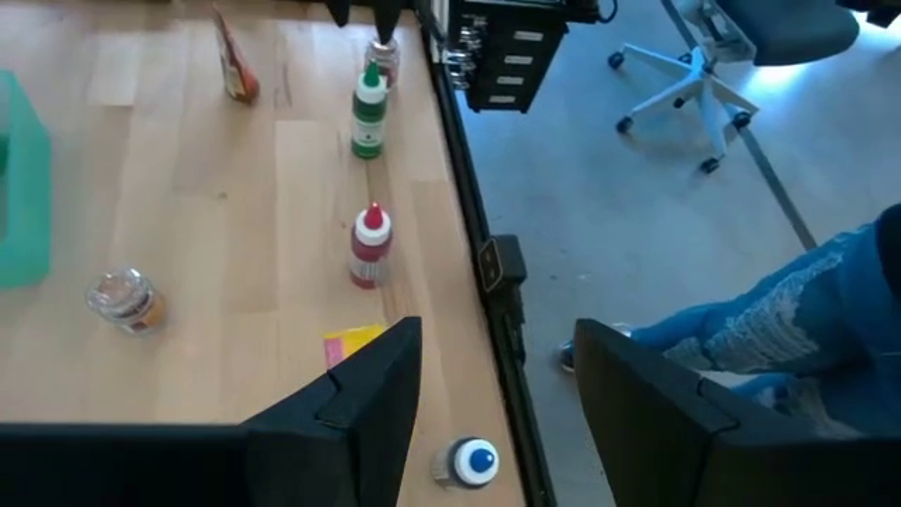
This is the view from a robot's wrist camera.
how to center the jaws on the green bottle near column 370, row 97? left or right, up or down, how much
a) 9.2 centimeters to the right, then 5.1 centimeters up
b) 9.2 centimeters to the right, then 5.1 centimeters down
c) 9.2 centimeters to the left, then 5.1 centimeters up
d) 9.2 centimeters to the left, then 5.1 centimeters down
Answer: c)
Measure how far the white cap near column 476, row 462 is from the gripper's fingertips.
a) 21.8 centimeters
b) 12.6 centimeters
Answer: a)
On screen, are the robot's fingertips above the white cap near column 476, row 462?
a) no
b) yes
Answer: b)
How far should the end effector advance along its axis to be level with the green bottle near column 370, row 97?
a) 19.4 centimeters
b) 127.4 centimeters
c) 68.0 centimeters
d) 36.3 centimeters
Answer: d)
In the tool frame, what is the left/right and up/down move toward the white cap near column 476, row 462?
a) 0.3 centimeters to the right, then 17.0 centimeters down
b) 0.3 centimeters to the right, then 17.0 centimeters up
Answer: a)
